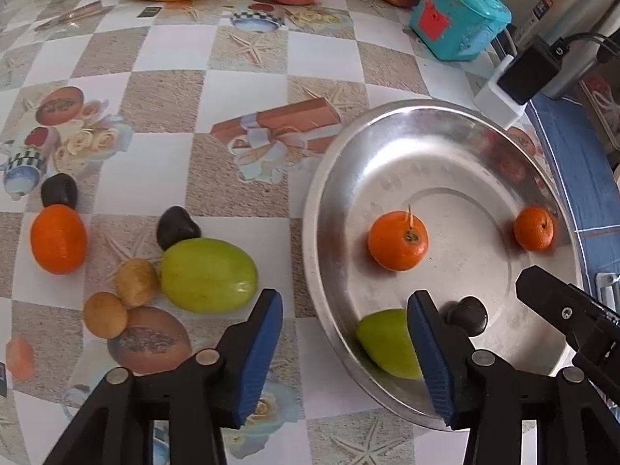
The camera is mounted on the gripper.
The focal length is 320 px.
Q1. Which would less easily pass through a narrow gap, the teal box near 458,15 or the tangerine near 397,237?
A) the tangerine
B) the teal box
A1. B

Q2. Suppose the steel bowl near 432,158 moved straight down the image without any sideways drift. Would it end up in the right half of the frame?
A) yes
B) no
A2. A

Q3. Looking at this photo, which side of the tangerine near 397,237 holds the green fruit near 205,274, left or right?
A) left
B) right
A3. A

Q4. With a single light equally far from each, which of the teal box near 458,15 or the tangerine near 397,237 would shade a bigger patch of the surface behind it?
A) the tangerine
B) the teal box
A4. B

